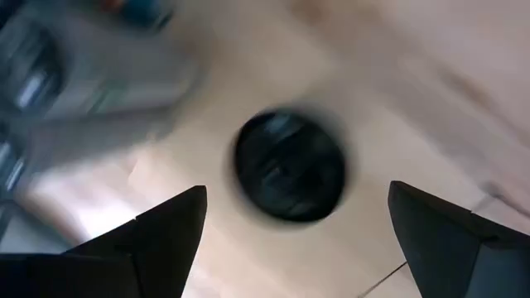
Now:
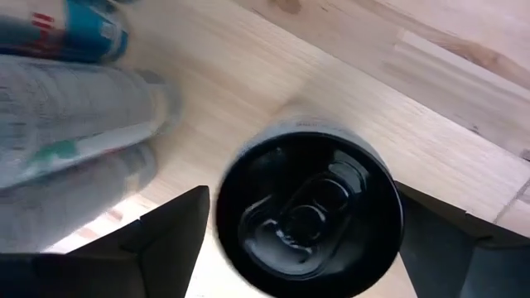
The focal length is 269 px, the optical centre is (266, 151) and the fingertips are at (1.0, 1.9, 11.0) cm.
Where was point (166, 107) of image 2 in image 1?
[191, 81]
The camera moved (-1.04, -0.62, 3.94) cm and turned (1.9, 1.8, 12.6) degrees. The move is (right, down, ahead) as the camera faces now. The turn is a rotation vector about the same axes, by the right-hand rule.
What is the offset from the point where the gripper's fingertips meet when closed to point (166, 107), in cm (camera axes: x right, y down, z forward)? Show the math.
In image 1: (191, 81)
Lens distortion: small
Without the rotation = (191, 81) rotated by (-1.9, -1.8, -12.6) degrees = (170, 109)
Shift in x = 170 - 166 = 4 px, too small to triangulate
Depth by eye ≈ 21.3 cm
Right of the camera = (x - centre x) × depth / focal length = (166 - 266) × 21.3 / 269 = -7.9 cm
Down from the camera = (y - centre y) × depth / focal length = (107 - 151) × 21.3 / 269 = -3.5 cm
From the fingertips = (right, down, depth) - fingertips = (-7.9, -3.5, 21.3) - (1.0, 1.9, 11.0) = (-8.9, -5.4, 10.3) cm
Between the fingers? no
